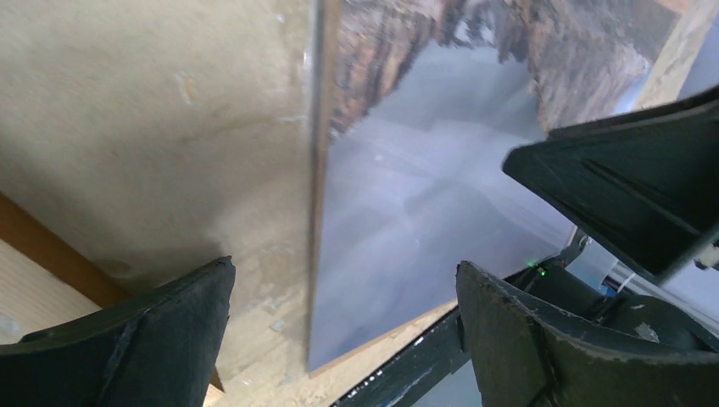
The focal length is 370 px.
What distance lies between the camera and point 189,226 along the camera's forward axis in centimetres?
13.3

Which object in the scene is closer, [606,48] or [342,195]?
[342,195]

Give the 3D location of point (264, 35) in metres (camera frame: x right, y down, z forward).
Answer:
(-0.032, -0.054, 0.114)

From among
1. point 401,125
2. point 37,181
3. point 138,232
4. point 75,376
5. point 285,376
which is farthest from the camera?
point 285,376

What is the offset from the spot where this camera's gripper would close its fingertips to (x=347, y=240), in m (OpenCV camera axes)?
(-0.001, -0.008, 0.034)

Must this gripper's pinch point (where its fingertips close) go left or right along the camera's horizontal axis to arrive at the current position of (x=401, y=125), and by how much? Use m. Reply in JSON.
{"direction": "right", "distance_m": 0.024}

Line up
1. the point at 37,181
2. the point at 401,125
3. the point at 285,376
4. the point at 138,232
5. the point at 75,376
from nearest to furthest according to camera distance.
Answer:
the point at 75,376
the point at 37,181
the point at 138,232
the point at 401,125
the point at 285,376

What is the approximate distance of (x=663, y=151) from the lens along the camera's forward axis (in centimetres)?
13.5

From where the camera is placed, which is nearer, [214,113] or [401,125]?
[214,113]

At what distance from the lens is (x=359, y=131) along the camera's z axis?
0.497 ft

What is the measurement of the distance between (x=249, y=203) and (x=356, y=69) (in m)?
0.066

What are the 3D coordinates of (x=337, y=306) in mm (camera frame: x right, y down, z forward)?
(-16, 56, 206)

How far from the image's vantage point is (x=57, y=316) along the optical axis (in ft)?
0.365

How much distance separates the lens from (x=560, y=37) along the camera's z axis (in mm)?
199

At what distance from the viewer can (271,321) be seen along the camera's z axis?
187 millimetres

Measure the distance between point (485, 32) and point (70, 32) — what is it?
0.152 metres

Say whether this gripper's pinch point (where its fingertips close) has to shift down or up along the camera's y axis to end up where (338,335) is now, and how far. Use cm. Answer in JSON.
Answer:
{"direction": "down", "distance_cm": 5.4}

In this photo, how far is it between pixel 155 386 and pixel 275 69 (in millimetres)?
99

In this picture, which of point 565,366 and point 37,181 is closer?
point 565,366

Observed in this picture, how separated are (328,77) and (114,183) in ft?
0.256

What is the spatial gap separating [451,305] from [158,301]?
25.7 cm

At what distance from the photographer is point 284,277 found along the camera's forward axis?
175 mm

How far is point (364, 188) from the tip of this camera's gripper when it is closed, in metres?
0.041

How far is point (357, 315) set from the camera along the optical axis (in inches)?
8.75

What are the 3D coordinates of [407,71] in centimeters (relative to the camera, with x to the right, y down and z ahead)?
(1.7, -5.6, 15.0)

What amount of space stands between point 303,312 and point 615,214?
155 mm

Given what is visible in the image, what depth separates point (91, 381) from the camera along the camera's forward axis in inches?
2.67
